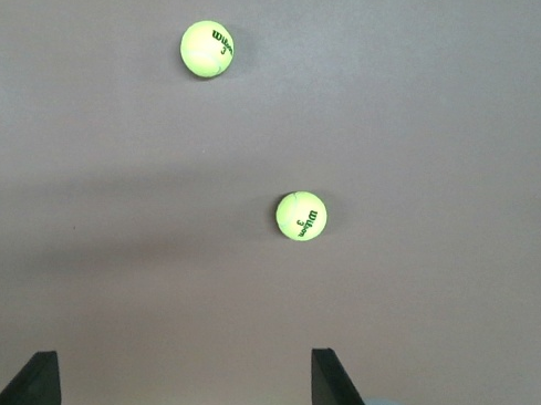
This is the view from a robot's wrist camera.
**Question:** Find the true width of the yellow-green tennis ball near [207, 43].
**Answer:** The yellow-green tennis ball near [207, 43]: about 6.7 cm.

